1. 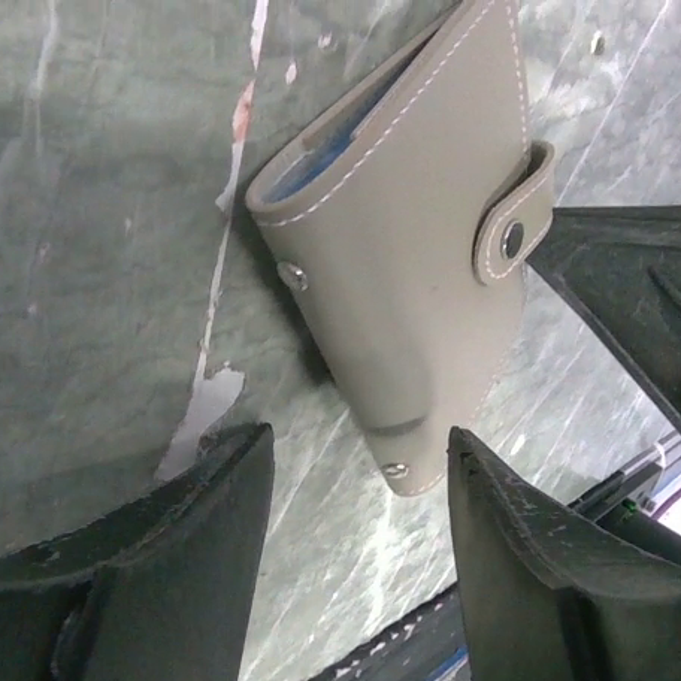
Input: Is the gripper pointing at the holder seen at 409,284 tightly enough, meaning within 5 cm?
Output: Yes.
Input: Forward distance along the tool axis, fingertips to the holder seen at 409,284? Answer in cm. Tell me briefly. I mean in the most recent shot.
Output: 1.9 cm in the pointing direction.
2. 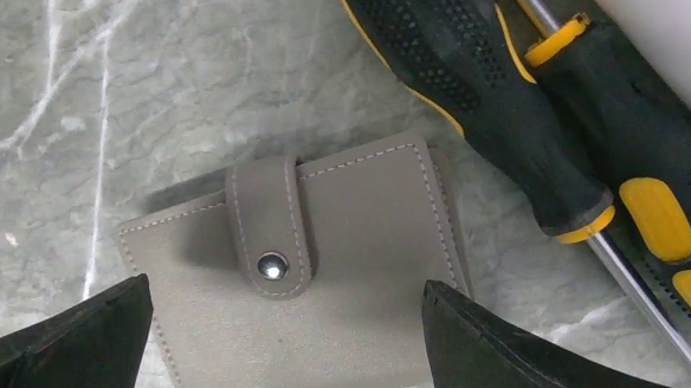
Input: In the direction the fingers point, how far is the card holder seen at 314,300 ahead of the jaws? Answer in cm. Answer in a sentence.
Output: That'd be 0.7 cm.
